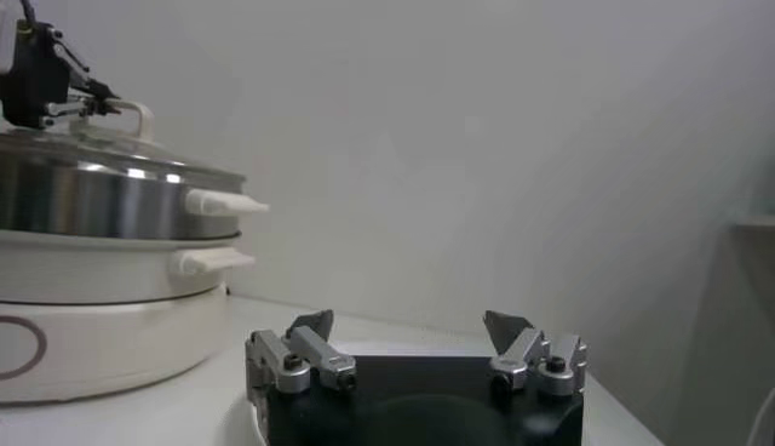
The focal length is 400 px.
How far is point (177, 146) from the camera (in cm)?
75.2
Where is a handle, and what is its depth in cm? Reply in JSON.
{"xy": [211, 204], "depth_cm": 38.4}
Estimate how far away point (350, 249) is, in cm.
74.3
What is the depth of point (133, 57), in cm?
74.9
